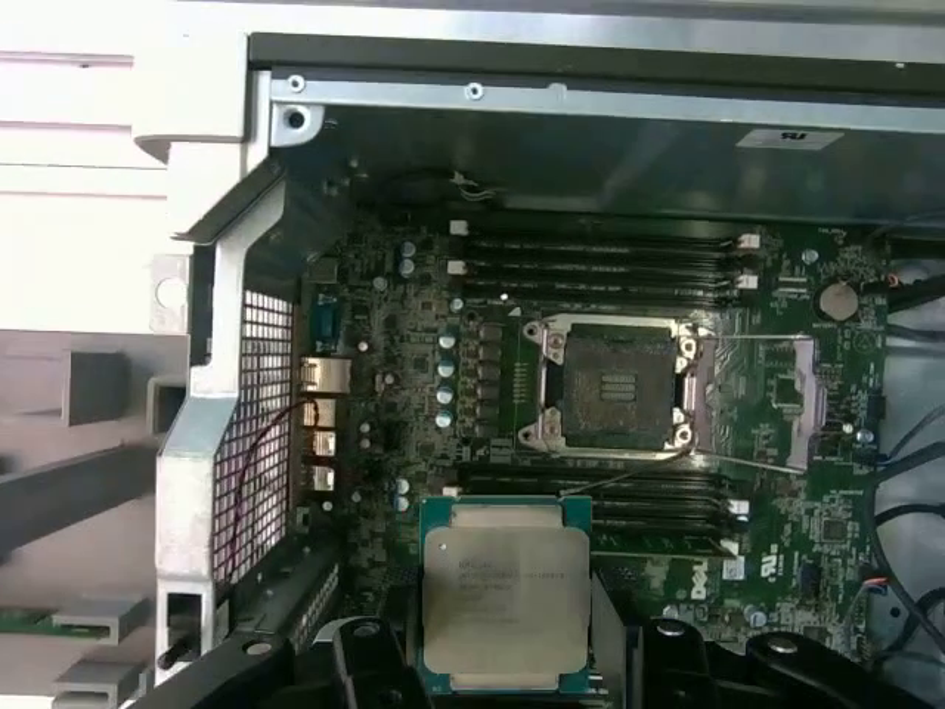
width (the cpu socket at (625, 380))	8.7 centimetres
